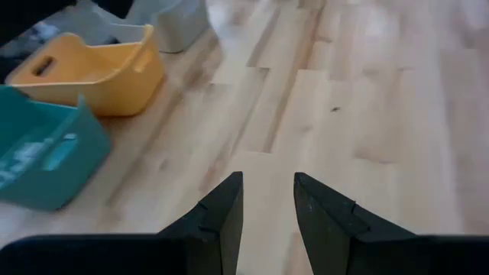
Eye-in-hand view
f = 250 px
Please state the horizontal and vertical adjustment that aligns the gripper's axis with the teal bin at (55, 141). Left 21.5 cm / down 3.6 cm
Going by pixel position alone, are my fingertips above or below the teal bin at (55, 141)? Below
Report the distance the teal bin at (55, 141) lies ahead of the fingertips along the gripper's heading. Roughly 14.8 cm
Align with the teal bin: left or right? Left
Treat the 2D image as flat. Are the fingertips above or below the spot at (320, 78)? Below
